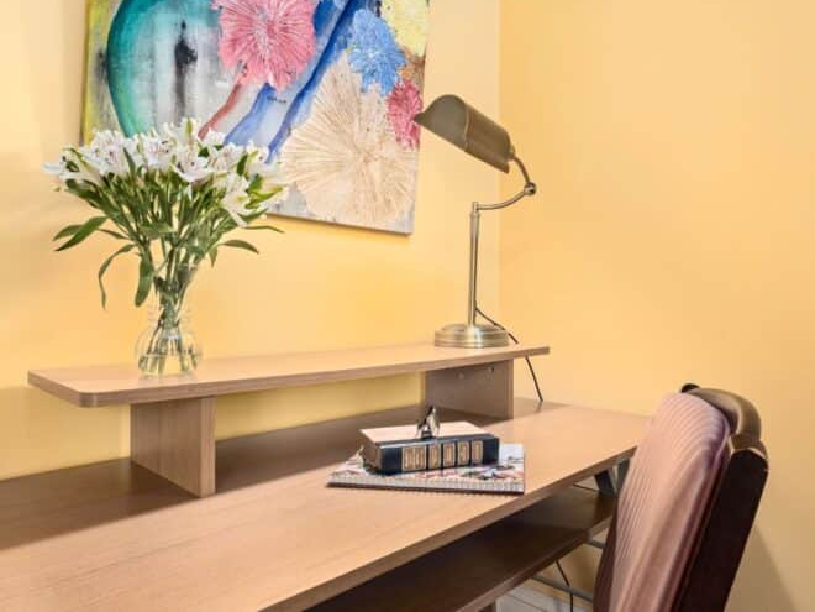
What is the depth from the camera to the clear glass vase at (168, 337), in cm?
86.8
